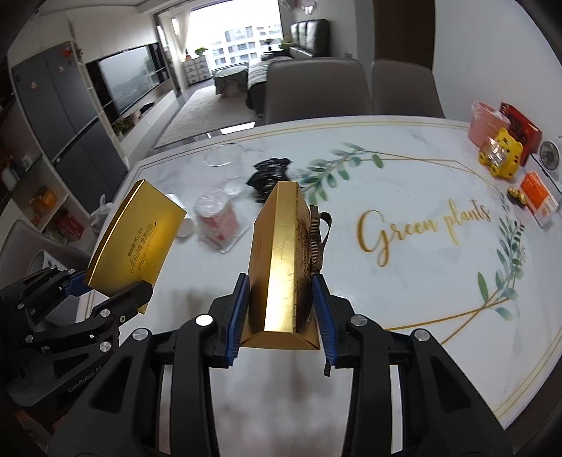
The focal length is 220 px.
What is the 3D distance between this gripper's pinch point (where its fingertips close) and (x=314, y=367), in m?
0.144

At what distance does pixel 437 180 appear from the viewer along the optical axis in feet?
1.149

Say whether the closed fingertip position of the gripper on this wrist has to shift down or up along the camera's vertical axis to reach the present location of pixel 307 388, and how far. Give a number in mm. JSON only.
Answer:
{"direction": "down", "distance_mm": 140}

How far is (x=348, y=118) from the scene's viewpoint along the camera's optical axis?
1.724 feet

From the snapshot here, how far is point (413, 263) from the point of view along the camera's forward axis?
25.9 centimetres

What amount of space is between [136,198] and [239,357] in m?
0.200

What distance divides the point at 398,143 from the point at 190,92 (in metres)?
4.928

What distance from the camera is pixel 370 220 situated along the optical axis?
0.313m

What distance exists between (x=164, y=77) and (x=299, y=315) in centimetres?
501.0

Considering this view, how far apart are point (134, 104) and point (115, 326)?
3.697 m

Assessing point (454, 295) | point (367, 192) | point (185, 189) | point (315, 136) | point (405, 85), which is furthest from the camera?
point (405, 85)

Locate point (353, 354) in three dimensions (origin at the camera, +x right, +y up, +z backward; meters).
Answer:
(0.025, -0.045, -0.064)

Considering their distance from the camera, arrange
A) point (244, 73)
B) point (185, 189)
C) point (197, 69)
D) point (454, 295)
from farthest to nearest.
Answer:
point (197, 69) → point (244, 73) → point (185, 189) → point (454, 295)

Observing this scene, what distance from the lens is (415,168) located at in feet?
1.235

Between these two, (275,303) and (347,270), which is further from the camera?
(347,270)

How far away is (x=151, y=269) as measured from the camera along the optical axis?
0.145 metres

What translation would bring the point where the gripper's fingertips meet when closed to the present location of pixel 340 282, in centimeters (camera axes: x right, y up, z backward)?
(7.4, -3.3, -13.2)

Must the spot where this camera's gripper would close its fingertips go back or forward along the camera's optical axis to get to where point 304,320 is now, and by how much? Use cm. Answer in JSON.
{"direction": "back", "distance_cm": 3.2}

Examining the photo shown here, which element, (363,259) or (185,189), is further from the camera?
(185,189)

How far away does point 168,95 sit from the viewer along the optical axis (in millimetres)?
3394

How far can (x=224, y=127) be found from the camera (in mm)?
2196

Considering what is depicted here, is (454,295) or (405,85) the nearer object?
(454,295)

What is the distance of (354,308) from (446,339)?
0.455ft

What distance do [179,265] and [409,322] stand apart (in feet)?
1.090

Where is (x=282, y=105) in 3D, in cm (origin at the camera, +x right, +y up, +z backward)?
(0.5, 45.7, -72.9)

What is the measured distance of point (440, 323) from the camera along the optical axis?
0.658 ft

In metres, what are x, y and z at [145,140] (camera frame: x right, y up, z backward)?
(-1.974, 1.251, -2.520)
